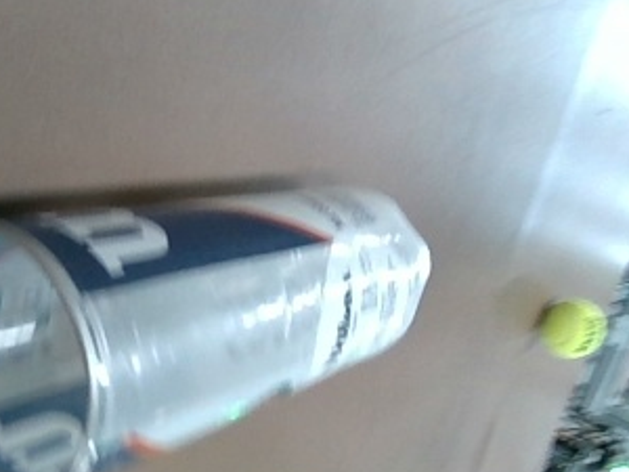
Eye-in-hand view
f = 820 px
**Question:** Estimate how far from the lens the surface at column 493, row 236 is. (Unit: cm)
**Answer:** 68.3 centimeters

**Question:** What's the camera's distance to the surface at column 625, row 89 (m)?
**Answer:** 0.894 meters

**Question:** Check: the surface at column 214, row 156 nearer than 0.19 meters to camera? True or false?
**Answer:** false

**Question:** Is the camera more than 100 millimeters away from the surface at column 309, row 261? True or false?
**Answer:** true

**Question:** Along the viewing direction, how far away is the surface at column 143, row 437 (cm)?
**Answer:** 21.5 centimeters

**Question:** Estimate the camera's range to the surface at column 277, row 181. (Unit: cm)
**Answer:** 35.6 centimeters

